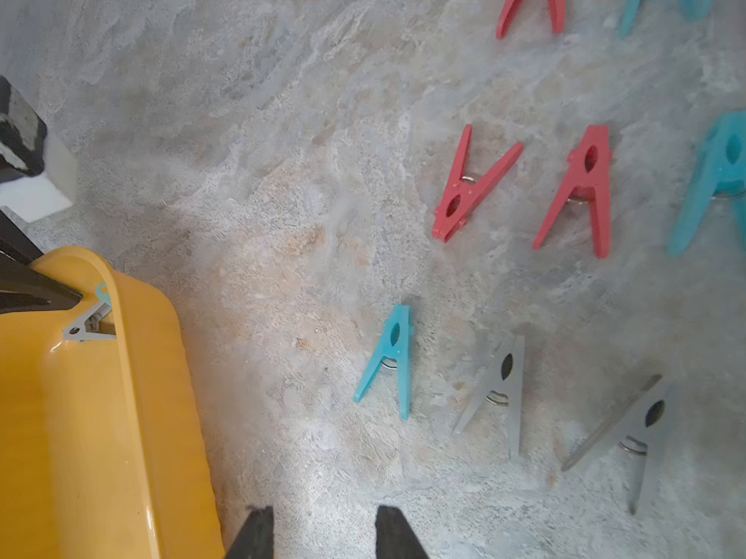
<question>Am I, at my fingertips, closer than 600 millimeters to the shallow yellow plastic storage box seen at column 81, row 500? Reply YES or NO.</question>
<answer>YES</answer>
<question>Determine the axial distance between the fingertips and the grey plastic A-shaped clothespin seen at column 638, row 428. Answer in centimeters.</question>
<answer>For the fingertips to be even with the grey plastic A-shaped clothespin seen at column 638, row 428, the arm must advance 5.4 centimeters.</answer>
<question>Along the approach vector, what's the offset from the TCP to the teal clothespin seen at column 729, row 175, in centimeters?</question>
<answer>Measured along the approach axis, the fingertips are short of the teal clothespin seen at column 729, row 175 by 9.3 centimeters.</answer>
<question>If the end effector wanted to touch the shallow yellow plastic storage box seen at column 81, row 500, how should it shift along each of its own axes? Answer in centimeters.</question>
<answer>Measured from the fingertips in the gripper's frame, the shallow yellow plastic storage box seen at column 81, row 500 lies 18.3 centimeters to the left, 15.2 centimeters down and 12.4 centimeters forward.</answer>
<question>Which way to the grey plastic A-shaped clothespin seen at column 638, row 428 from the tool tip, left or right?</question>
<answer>Relative to my fingers, the grey plastic A-shaped clothespin seen at column 638, row 428 is on my right.</answer>
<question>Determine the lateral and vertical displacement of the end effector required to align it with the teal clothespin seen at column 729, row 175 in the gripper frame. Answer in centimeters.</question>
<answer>The in-plane displacement from the gripper axis to the teal clothespin seen at column 729, row 175 amounts to 16.0 centimeters to the right and 6.7 centimeters up.</answer>
